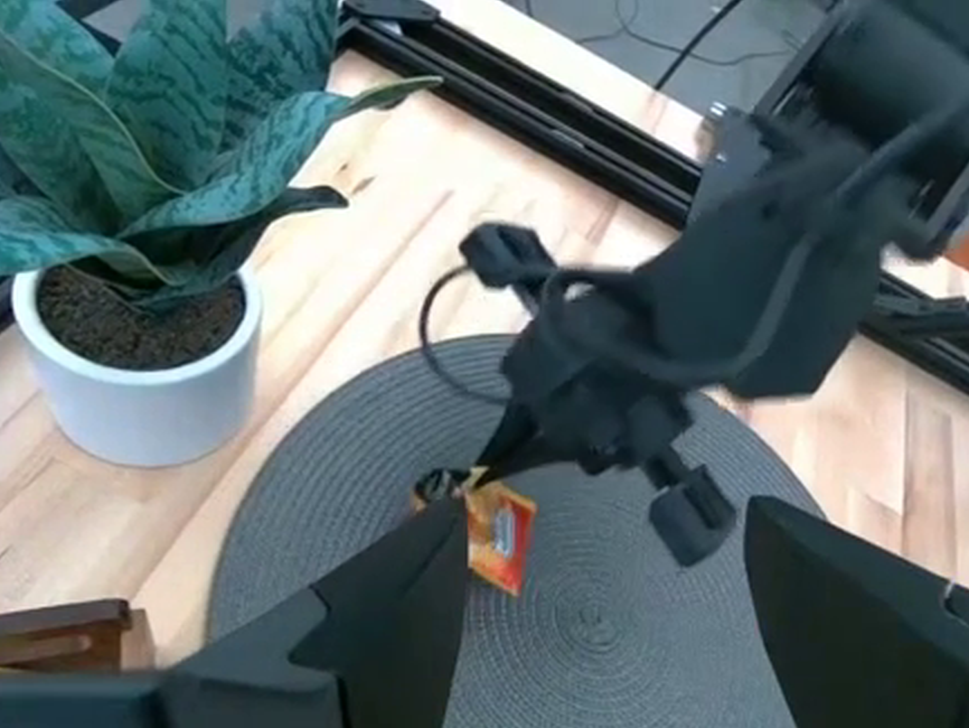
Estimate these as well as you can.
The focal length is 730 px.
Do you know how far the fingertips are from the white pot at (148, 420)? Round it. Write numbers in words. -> twenty-seven centimetres
